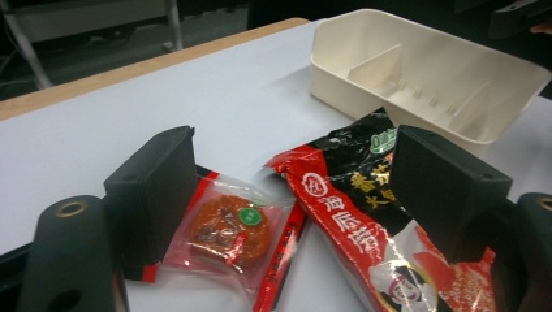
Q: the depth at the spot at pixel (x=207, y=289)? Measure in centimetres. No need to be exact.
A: 19 centimetres from the camera.
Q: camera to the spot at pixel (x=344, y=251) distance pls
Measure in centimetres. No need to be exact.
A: Roughly 20 centimetres.
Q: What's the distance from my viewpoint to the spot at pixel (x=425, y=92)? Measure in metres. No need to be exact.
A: Somewhere near 0.40 metres.
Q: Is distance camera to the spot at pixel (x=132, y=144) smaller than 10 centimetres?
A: Nope.
